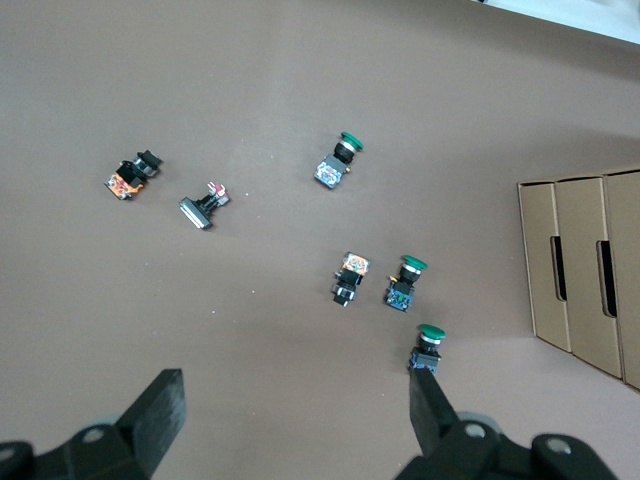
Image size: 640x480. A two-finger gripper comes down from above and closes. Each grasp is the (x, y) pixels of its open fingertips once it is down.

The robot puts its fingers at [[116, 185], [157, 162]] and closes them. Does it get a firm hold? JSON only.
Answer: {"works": false, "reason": "too_narrow"}

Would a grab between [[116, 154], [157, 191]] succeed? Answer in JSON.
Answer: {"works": true}

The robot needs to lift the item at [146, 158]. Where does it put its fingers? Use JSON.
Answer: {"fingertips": [[122, 159], [149, 192]]}

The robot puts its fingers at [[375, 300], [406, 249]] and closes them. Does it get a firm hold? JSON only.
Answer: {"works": false, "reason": "slips"}

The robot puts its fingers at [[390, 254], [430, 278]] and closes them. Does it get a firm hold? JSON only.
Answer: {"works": true}

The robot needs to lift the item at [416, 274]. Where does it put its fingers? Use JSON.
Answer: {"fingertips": [[386, 274], [418, 288]]}

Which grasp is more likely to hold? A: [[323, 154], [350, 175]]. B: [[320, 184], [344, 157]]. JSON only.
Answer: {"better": "A", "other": "finger_hits_object"}

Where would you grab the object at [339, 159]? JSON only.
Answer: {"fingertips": [[322, 150], [355, 174]]}

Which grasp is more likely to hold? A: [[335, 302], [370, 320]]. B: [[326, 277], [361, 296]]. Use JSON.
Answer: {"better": "B", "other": "finger_hits_object"}

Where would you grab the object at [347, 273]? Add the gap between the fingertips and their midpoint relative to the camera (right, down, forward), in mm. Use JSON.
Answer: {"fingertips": [[331, 272], [364, 285]], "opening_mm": 53, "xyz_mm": [39, 56, 581]}

